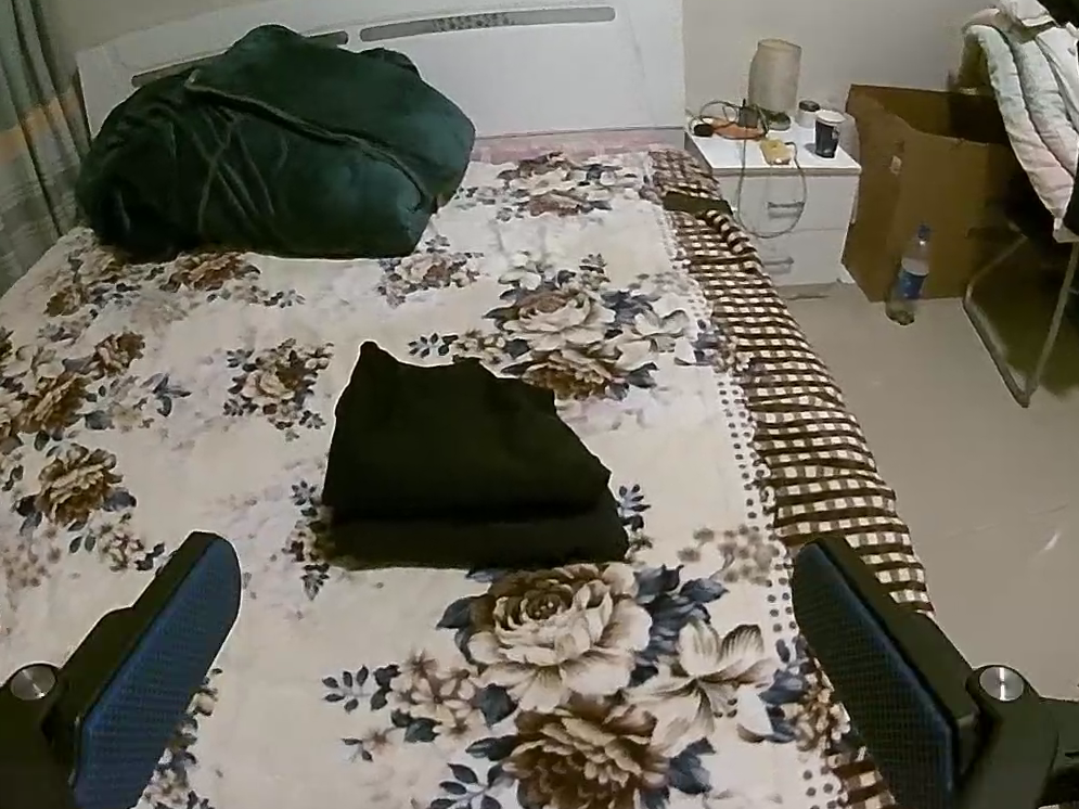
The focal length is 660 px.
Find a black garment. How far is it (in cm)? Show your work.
Location: (454, 464)
Endpoints: (331, 445), (609, 492)
Span in the image = √((609 − 331)² + (492 − 445)²) = 282 px
True span ≈ 30.4 cm
Depth = focal length × true span ÷ span in the image = 660 × 30.4 ÷ 282 = 71.1 cm
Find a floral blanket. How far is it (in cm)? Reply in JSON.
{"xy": [569, 793], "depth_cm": 49.7}
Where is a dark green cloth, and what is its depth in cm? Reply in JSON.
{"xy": [292, 146], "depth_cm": 124.2}
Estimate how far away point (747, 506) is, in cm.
72.4
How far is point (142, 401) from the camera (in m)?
0.930
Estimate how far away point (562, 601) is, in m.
0.653
